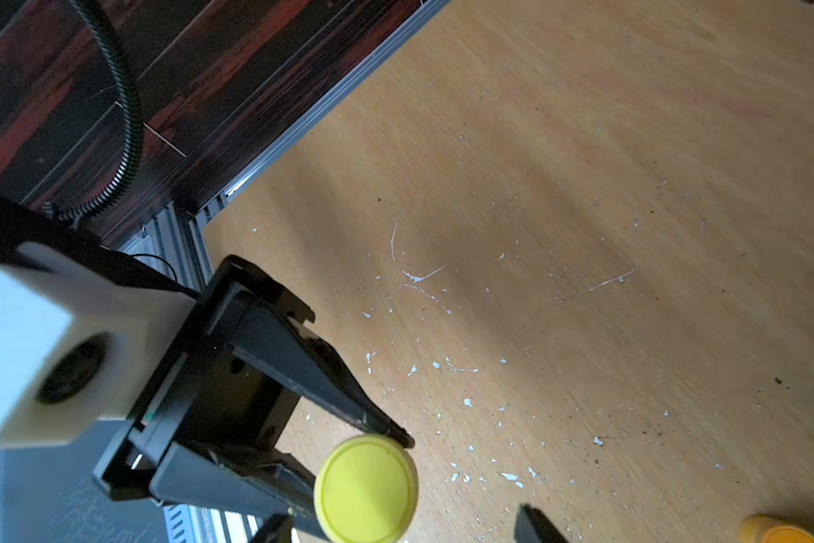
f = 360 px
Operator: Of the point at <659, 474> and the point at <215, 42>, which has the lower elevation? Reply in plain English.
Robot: The one that's lower is the point at <659, 474>.
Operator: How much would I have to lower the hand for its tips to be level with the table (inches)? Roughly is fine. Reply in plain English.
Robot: The tool tip's height over the table is 11 inches.
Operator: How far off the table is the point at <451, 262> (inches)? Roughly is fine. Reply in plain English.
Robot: Relative to the table, the height of the point at <451, 262> is 0 inches.
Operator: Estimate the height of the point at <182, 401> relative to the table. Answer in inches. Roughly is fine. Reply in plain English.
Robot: Relative to the table, the height of the point at <182, 401> is 11 inches.
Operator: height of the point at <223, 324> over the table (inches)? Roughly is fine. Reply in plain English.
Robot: The point at <223, 324> is 11 inches above the table.
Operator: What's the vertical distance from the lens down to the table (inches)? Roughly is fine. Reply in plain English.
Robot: The lens's height over the table is 15 inches.
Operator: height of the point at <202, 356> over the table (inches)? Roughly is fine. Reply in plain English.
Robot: Relative to the table, the height of the point at <202, 356> is 11 inches.
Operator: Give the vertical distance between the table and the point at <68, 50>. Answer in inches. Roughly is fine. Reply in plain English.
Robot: Measured up from the table, the point at <68, 50> is at 8 inches.
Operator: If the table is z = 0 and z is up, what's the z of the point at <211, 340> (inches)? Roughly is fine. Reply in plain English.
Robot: Measured up from the table, the point at <211, 340> is at 11 inches.
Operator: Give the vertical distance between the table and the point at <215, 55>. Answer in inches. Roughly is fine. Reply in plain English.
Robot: Measured up from the table, the point at <215, 55> is at 4 inches.
